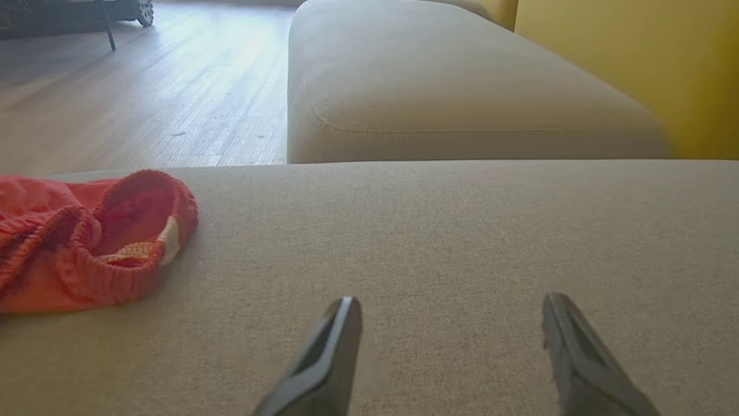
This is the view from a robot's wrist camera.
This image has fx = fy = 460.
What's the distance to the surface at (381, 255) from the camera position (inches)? 10.8 inches.
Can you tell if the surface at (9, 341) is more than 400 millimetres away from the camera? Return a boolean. False
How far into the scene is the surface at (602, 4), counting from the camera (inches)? 37.0 inches.
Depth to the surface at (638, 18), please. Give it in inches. 31.5 inches.
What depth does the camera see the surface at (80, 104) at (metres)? 1.669 metres.
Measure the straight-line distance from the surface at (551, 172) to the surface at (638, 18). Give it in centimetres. 63.0 centimetres.
